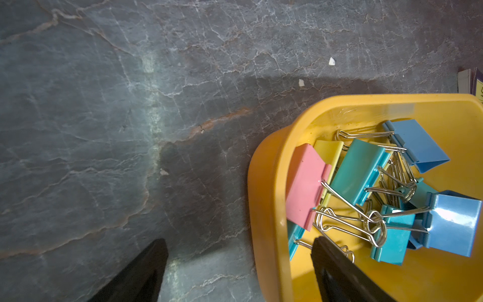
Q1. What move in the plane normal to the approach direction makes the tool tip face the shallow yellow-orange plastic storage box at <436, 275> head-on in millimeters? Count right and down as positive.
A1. (+193, +89)

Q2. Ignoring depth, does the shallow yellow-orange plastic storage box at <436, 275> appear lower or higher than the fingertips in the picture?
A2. lower

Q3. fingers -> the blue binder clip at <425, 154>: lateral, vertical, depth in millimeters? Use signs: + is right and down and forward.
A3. (+177, -11, +79)

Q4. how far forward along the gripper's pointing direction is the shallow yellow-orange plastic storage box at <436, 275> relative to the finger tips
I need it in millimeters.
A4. 33

